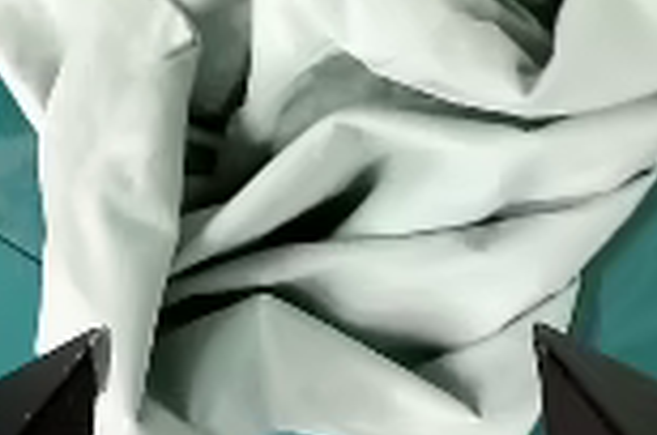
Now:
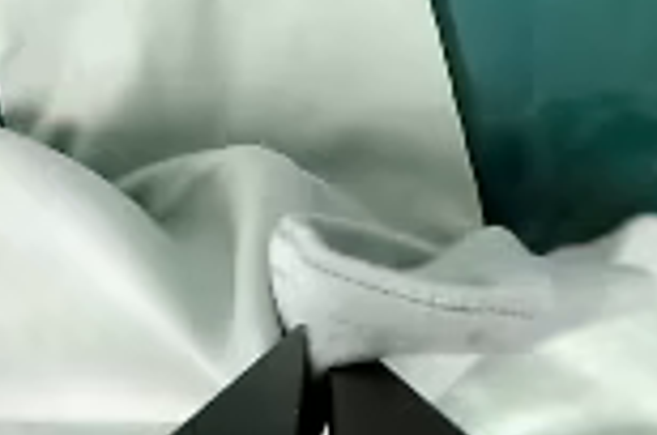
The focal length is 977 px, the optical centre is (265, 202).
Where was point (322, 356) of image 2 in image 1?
moved
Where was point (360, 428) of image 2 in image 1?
on the gripper
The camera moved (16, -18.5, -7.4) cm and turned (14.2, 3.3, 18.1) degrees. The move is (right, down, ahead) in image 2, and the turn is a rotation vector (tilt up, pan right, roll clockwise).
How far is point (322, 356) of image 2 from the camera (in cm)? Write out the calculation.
Match in image 1: it moved, so can't triangulate
Depth by eye ≈ 15.0 cm
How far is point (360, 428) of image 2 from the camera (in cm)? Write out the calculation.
Match in image 1: it moves with the camera, so can't triangulate
Depth by eye ≈ 12.5 cm
